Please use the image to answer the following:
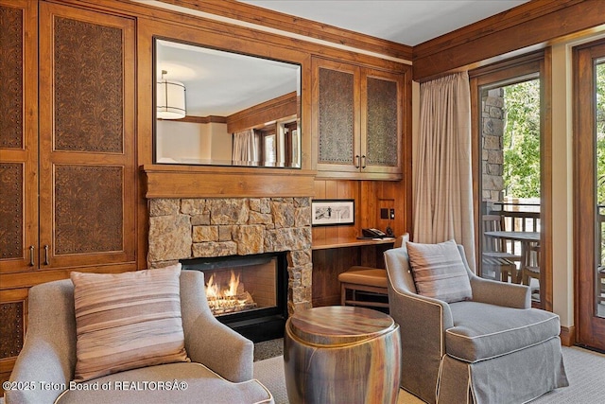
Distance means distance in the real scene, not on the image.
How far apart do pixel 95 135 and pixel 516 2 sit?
3.31 metres

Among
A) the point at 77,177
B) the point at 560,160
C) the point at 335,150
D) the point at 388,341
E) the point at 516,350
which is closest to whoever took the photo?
the point at 388,341

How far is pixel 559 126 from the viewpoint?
3.45 meters

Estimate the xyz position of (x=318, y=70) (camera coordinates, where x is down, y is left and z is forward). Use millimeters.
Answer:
(-1199, -142, 3945)

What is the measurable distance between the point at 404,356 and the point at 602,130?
7.73 feet

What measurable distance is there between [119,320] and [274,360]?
160 centimetres

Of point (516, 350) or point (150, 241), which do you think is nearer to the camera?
point (516, 350)

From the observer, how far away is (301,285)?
3791 mm

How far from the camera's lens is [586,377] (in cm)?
287

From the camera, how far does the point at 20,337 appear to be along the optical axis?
2750mm

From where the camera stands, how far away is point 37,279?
280 centimetres

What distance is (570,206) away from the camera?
134 inches

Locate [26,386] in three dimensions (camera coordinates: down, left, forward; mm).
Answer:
(641, 959, 1504)

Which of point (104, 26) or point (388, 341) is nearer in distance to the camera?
point (388, 341)

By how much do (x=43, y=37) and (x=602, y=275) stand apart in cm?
433

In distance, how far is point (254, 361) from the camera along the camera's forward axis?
3211 millimetres

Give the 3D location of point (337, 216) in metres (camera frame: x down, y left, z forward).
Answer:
(0.15, -0.36, 4.52)

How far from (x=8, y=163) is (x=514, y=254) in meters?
3.96

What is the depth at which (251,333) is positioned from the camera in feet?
11.9

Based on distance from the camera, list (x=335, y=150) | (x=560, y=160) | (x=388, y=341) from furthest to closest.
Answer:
1. (x=335, y=150)
2. (x=560, y=160)
3. (x=388, y=341)

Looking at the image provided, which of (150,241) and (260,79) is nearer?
(150,241)

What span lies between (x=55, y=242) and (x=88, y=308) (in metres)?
1.18

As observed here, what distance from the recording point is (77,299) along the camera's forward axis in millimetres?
1941
